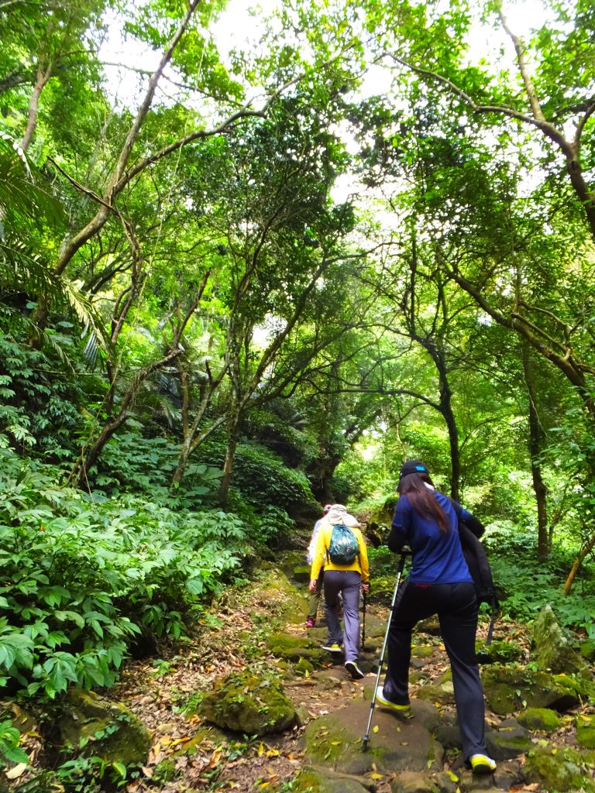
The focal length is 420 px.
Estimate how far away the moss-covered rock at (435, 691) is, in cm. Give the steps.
Edge pixels: (417, 696), (453, 690)
Real size ≈ 34.9 cm
Apparent size = √((453 − 417)² + (696 − 690)²) = 36 px
Distance from the camera = focal length × real size / apparent size = 420 × 34.9 / 36 = 407.2 cm
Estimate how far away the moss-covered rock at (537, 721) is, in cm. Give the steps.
Edge pixels: (516, 717), (563, 721)
Real size ≈ 37.2 cm
Apparent size = √((563 − 516)² + (721 − 717)²) = 47 px
Distance from the camera = focal length × real size / apparent size = 420 × 37.2 / 47 = 332.4 cm
